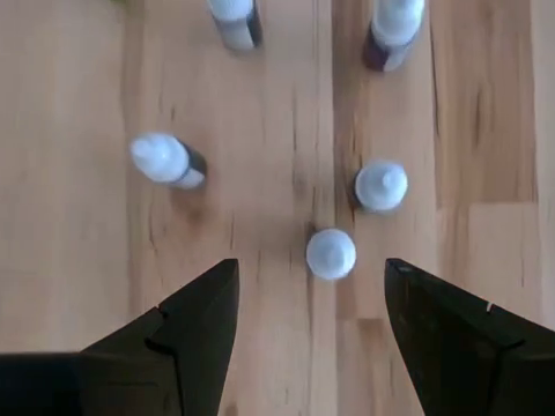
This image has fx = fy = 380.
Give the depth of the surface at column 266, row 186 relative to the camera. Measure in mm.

168 mm

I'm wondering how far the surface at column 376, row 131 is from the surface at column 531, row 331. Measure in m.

0.12 m

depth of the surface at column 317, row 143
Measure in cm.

17 cm

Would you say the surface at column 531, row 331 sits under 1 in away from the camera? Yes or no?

No

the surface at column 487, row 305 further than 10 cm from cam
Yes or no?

No

